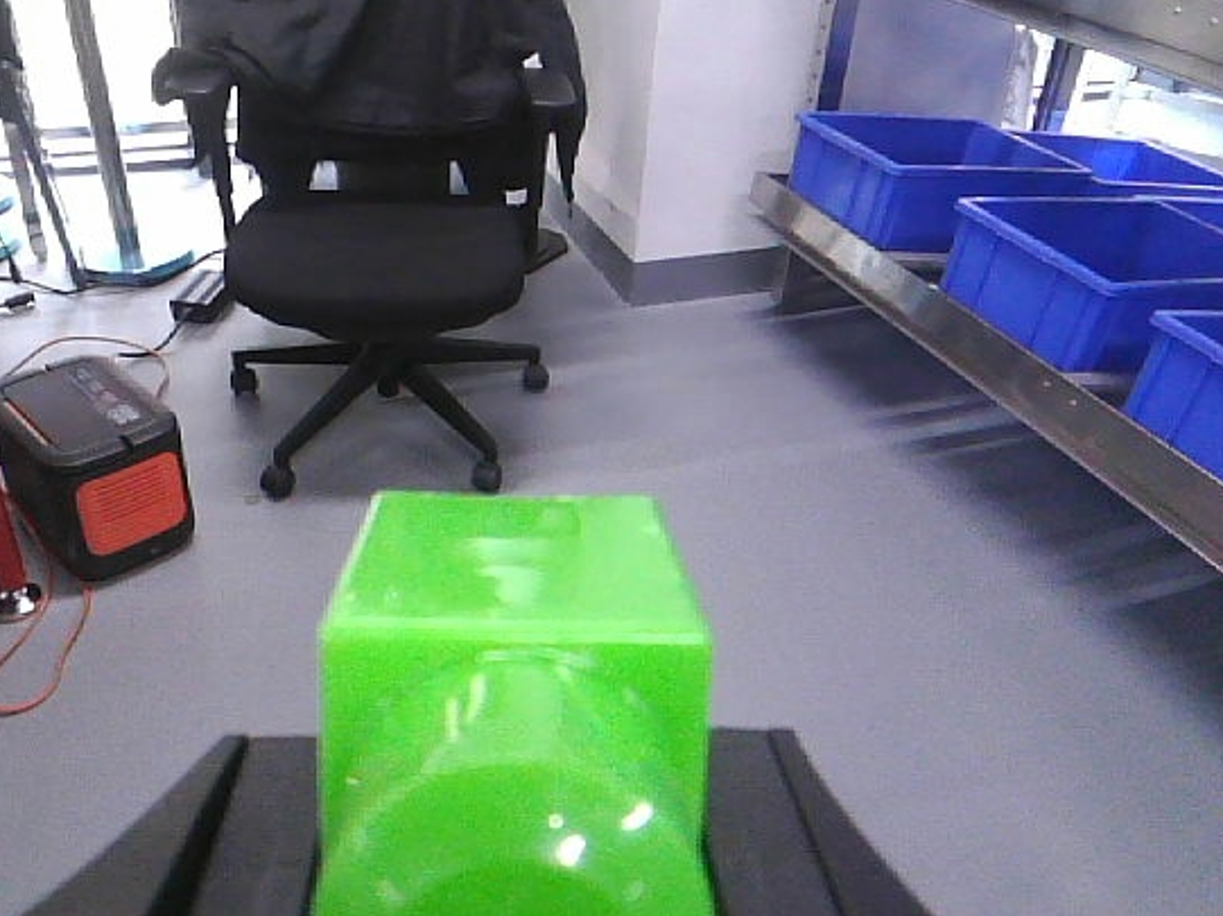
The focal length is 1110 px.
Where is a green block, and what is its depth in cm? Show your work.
Position in the image: (514, 609)
Opposite edges: (319, 785), (706, 785)
Span in the image = 706 - 319 = 387 px
Real span ≈ 3.3 cm
Distance from the camera = focal length · real span / span in the image = 1110 · 3.3 / 387 = 9.5 cm
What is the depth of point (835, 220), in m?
2.13
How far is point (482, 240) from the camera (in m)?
1.92
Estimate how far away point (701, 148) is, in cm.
240.7
